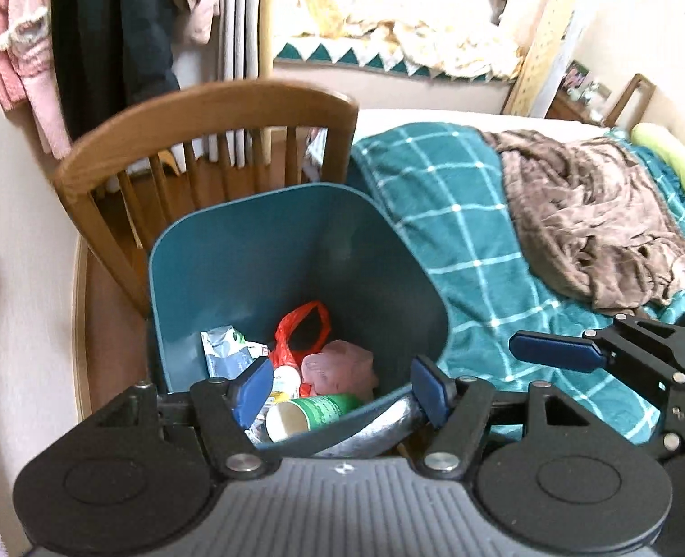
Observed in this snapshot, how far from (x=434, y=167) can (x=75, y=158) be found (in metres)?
0.573

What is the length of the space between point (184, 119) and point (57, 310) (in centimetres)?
79.6

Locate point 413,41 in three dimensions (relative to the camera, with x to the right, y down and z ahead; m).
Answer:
(0.329, -1.106, 1.268)

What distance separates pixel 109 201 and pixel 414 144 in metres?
1.297

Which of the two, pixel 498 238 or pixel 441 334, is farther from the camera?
pixel 498 238

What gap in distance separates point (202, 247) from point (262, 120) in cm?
22.4

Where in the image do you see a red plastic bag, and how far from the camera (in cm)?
(302, 338), 48.2 cm

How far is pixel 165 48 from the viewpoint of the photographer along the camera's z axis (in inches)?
21.85

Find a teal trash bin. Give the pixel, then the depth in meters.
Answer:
(239, 261), 0.364 meters

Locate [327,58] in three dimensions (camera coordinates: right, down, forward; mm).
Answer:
(-66, -941, 1225)

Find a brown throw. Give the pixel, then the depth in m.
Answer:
[595,216], 0.660 m

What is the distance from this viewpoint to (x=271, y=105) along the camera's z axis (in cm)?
41.8

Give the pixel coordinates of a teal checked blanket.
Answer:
(459, 234)

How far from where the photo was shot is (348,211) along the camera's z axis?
34.8cm

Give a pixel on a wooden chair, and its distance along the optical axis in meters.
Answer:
[203, 117], 0.390 meters

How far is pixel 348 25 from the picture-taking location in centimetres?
117.9

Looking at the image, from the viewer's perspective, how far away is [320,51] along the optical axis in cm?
118.2

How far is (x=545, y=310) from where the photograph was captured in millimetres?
496

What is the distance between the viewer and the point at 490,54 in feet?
4.693

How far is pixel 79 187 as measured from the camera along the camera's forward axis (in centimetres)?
31.5

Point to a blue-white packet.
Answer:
(225, 352)

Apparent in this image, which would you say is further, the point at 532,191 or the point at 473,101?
the point at 473,101

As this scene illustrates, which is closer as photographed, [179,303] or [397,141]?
[179,303]
